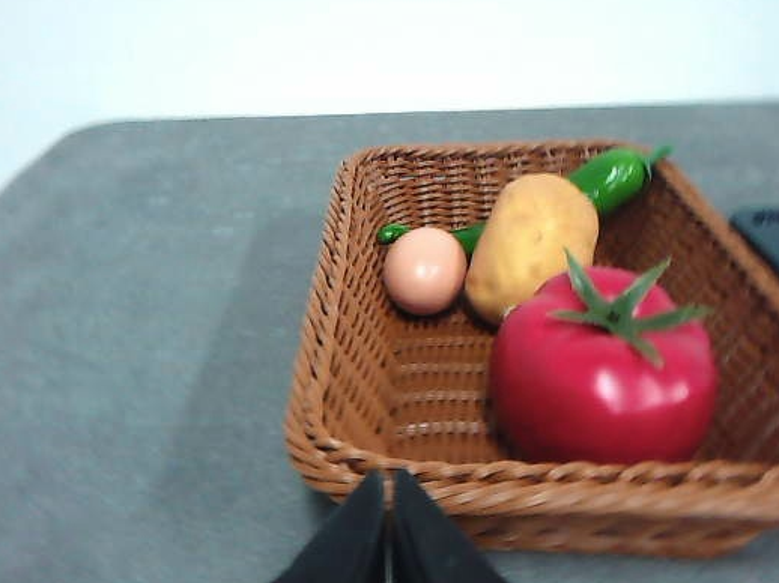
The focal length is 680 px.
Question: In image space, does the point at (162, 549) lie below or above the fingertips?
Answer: The point at (162, 549) appears below the fingertips in the image.

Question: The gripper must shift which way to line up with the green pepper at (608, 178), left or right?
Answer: The green pepper at (608, 178)? right.

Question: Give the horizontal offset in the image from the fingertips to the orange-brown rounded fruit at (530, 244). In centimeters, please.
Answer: Approximately 6.4 cm to the right.

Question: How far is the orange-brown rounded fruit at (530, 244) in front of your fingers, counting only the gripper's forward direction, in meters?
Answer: About 0.202 m.

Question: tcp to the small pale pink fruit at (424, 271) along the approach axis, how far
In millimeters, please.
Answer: That'd be 221 mm.

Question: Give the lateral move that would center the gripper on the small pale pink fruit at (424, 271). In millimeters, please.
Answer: 17 mm to the right to line up with the small pale pink fruit at (424, 271).

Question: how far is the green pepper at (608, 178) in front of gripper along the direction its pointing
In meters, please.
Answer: 0.287 m from the fingertips.

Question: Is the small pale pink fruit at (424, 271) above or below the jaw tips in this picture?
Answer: The small pale pink fruit at (424, 271) appears above the jaw tips in the picture.

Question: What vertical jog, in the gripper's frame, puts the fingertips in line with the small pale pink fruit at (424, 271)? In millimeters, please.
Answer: The up/down move of the end effector in its own frame that lines it up with the small pale pink fruit at (424, 271) is 21 mm down.

